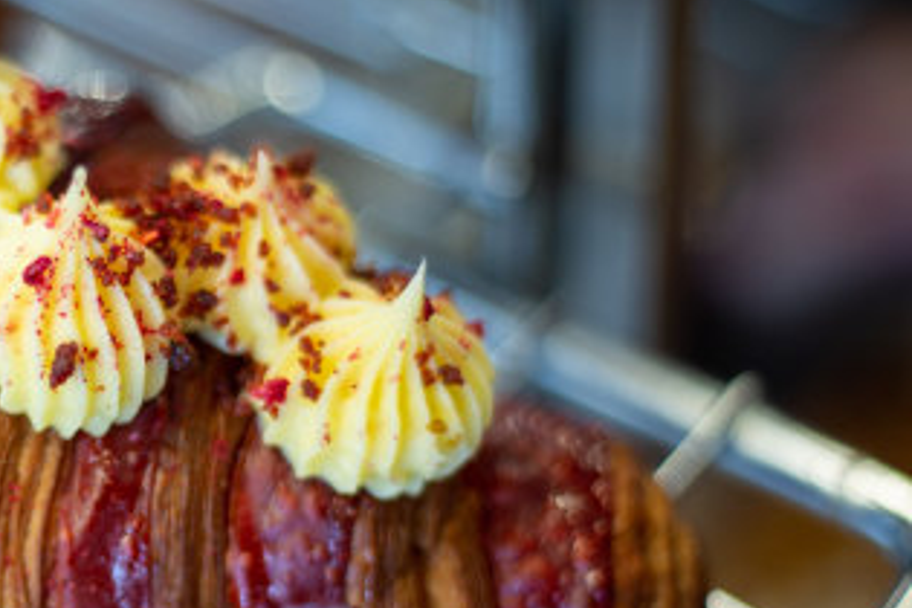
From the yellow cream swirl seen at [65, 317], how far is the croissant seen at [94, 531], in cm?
2.5 cm

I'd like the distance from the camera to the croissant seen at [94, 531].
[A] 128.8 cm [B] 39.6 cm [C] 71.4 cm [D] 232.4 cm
[B] 39.6 cm

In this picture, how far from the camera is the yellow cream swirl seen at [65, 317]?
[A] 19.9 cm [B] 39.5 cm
[B] 39.5 cm

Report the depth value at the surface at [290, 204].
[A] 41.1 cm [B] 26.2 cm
[A] 41.1 cm

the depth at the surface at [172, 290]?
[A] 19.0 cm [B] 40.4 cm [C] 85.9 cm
[B] 40.4 cm

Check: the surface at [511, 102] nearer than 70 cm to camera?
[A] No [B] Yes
[B] Yes

